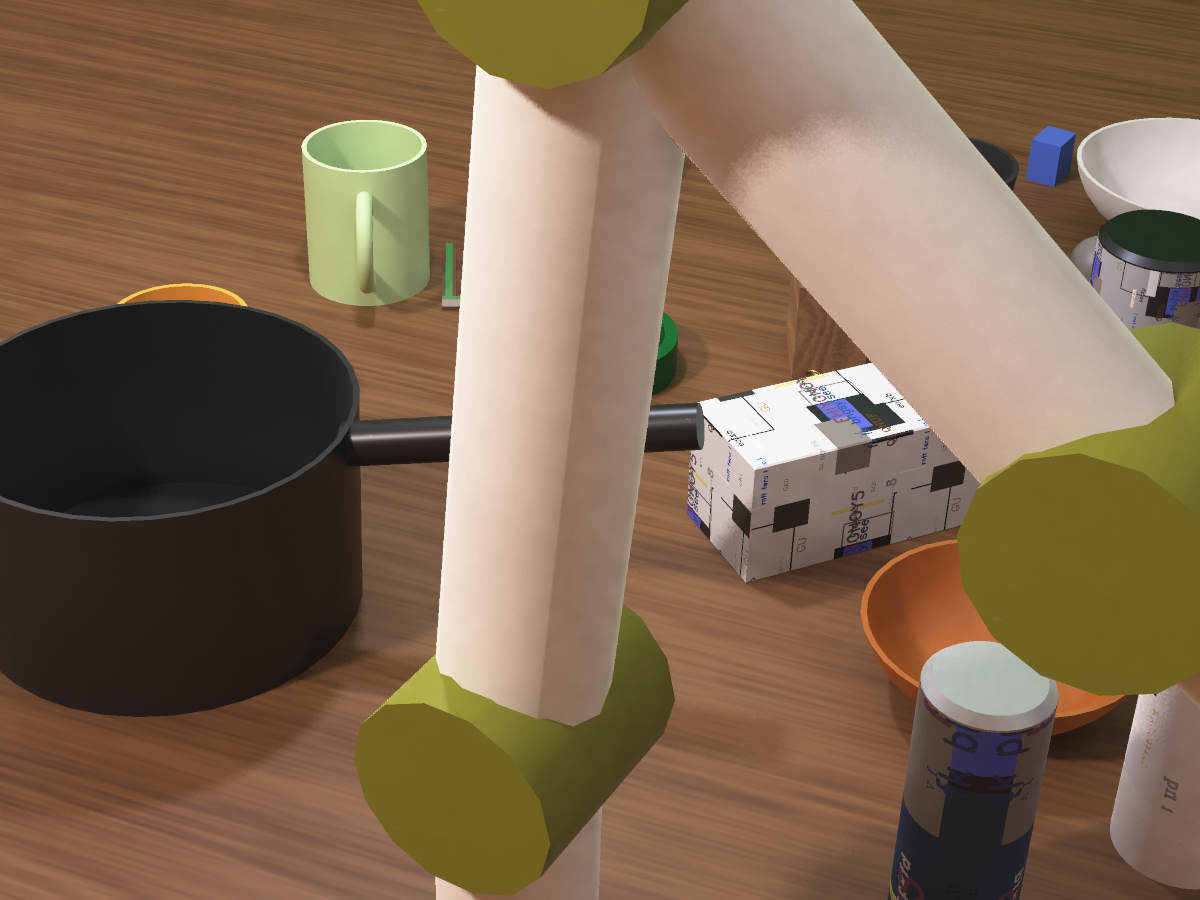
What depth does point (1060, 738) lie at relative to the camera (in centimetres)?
95.0

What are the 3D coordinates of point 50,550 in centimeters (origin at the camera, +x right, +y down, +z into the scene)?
(-24.5, 4.5, 89.5)

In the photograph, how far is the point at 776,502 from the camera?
3.360 feet

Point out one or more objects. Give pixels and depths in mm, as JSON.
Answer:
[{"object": "pot", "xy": [183, 446], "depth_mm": 1090}, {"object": "mug", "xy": [366, 212], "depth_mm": 1218}]

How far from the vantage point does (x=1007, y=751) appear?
0.76 m

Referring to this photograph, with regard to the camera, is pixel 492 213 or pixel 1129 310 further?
pixel 1129 310

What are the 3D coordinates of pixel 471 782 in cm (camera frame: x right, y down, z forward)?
(-4.1, 10.7, 64.8)

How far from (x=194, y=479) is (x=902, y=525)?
0.39m

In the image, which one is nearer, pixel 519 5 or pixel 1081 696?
pixel 519 5

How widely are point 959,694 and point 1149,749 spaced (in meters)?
0.13

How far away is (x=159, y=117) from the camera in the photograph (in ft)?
4.97

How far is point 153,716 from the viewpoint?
94.6 centimetres

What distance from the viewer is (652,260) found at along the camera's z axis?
1.837ft

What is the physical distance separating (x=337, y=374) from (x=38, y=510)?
18.2cm

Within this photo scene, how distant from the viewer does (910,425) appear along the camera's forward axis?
104.3 centimetres

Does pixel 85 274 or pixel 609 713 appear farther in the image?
pixel 85 274

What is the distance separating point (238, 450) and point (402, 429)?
0.589 ft

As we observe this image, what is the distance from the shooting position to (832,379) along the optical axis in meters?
1.08
